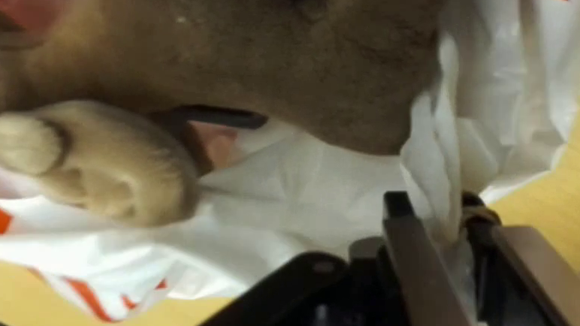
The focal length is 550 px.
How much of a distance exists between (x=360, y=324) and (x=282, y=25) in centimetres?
8.4

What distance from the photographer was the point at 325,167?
185 mm

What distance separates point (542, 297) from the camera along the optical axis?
10.4 cm

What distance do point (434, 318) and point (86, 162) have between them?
0.111m

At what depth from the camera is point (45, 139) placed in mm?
156

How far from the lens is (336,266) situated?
0.118 metres

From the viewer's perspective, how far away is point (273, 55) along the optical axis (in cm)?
15.7

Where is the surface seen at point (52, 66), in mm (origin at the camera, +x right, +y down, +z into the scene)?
(-69, -28, 166)

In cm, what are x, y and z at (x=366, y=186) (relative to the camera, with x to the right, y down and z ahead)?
(2.5, 0.8, 18.1)

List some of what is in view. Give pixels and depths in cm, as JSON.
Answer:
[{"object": "moose toy", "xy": [267, 51], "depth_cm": 15.7}]

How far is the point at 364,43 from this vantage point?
152 mm

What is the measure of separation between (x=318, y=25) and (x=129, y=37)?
53 mm

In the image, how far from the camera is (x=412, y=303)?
97mm

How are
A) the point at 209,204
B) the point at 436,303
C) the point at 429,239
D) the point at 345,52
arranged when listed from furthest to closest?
the point at 209,204
the point at 345,52
the point at 429,239
the point at 436,303

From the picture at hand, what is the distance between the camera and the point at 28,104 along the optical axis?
0.548 feet

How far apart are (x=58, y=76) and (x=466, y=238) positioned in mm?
127

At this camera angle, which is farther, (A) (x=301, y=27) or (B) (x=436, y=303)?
(A) (x=301, y=27)

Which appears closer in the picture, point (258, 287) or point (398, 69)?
point (258, 287)
